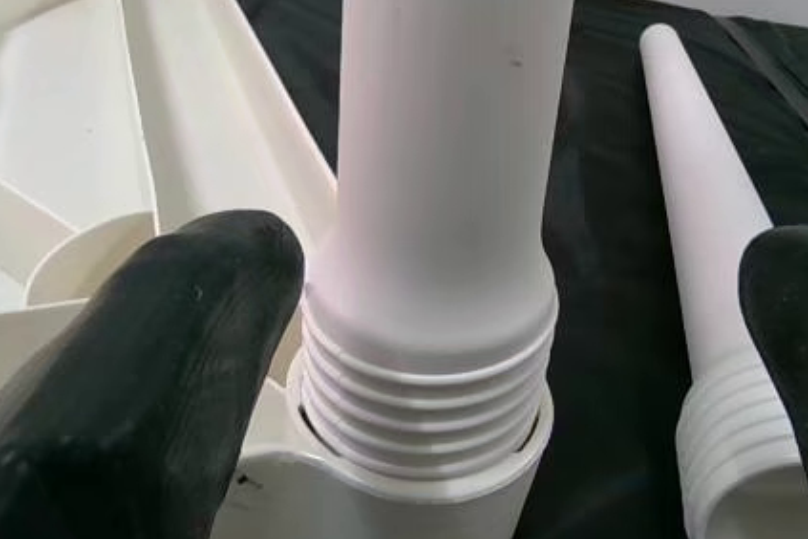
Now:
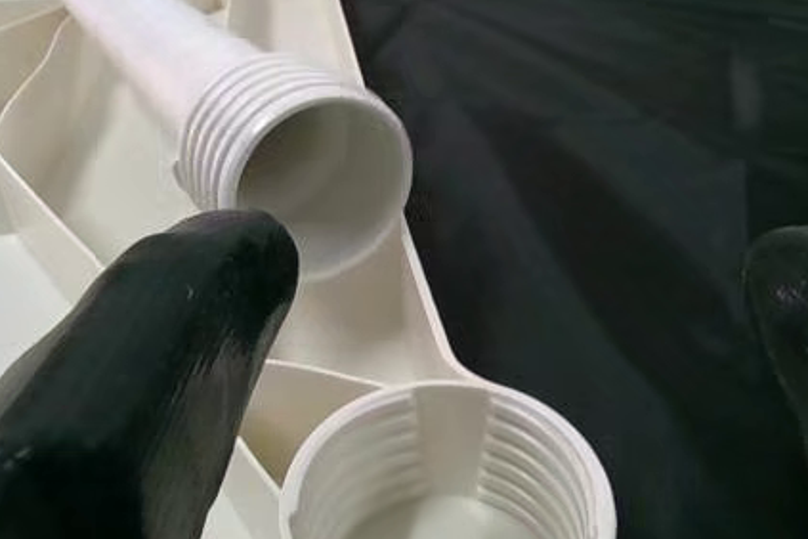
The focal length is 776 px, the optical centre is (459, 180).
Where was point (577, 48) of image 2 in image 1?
hidden
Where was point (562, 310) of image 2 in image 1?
hidden
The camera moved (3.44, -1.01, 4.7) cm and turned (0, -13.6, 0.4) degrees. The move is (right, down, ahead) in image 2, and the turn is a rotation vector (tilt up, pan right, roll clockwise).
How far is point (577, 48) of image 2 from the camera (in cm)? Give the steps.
Match in image 1: hidden, so can't triangulate
Estimated depth ≈ 44.7 cm
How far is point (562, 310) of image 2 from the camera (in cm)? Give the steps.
Match in image 1: hidden, so can't triangulate
Estimated depth ≈ 25.1 cm
